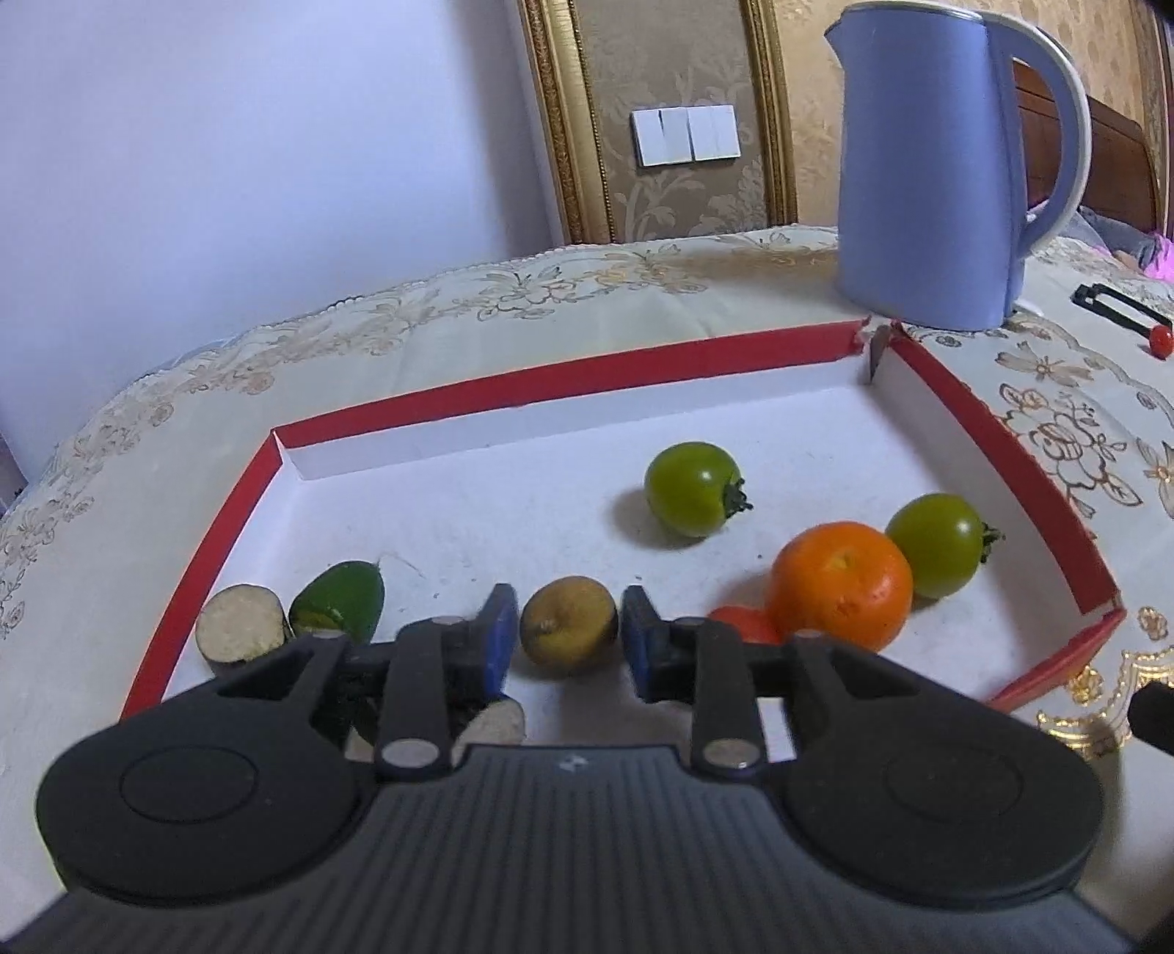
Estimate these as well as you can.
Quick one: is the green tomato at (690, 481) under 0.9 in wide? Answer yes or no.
no
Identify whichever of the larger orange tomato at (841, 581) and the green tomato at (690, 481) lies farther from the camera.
the green tomato
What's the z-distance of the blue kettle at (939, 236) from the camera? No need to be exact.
27 cm
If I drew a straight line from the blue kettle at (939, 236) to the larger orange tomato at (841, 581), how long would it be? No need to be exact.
28 cm
